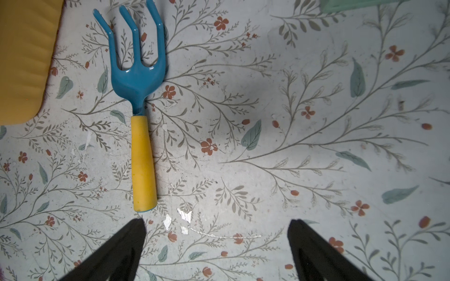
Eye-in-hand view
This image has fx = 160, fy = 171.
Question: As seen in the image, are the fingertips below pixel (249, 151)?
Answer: Yes.

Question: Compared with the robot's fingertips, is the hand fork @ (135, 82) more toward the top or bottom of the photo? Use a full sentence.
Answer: The hand fork @ (135, 82) is nearer the top of the photo than the robot's fingertips.

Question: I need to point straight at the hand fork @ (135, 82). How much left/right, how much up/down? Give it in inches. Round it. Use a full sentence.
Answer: Pointing the fingers straight at the hand fork @ (135, 82) calls for a shift of 4 inches left and 2 inches up.

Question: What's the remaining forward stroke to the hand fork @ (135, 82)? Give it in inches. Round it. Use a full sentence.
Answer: In the gripper's forward direction, the gap from the tips to the hand fork @ (135, 82) measures 5 inches.

